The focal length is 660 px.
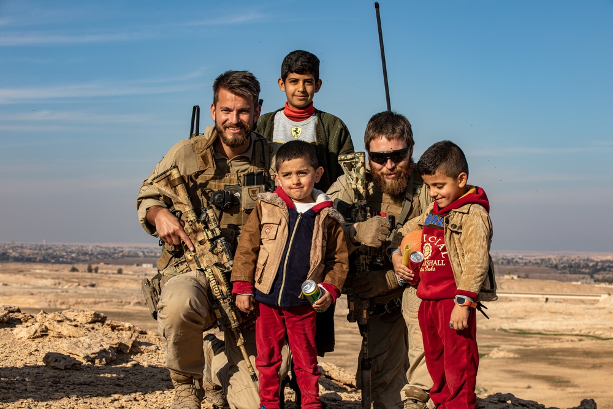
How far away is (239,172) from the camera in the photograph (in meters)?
5.98

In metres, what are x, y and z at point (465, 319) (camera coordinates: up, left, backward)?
(-0.75, -1.03, -4.30)

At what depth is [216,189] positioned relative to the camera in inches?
231

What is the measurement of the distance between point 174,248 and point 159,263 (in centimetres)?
32

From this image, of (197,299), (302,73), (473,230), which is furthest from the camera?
(302,73)

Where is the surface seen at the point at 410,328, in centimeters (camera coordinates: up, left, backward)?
(-98, -82, -523)

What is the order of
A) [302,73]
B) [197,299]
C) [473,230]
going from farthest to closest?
[302,73] → [197,299] → [473,230]

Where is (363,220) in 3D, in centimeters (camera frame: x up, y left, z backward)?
(-13, -48, -555)

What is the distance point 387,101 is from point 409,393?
9.77 feet

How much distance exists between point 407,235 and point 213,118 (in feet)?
7.12

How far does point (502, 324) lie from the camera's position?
34.3 meters

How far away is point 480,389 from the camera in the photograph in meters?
15.8

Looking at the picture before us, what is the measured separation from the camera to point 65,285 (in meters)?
47.9

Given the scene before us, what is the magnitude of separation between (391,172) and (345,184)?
1.39 ft

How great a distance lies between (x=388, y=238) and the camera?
18.1 feet

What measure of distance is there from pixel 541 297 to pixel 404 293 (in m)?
49.0

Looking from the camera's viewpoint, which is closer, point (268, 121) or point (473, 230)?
point (473, 230)

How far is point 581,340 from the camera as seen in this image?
26219 millimetres

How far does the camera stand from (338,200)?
221 inches

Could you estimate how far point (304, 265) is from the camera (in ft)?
15.6

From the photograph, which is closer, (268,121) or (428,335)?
(428,335)

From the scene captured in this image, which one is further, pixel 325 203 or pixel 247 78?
pixel 247 78

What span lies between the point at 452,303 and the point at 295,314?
43.7 inches
